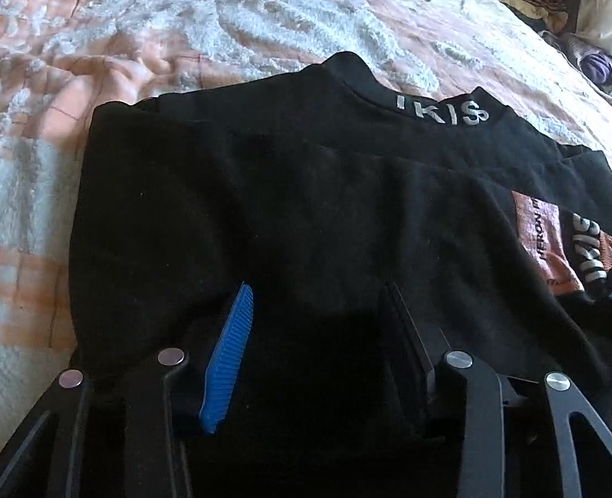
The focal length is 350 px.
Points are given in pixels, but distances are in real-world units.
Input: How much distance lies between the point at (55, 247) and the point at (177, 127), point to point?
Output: Roughly 80 millimeters.
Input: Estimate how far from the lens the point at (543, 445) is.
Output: The depth is 49 millimeters.
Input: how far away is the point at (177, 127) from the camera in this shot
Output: Its depth is about 145 millimeters.
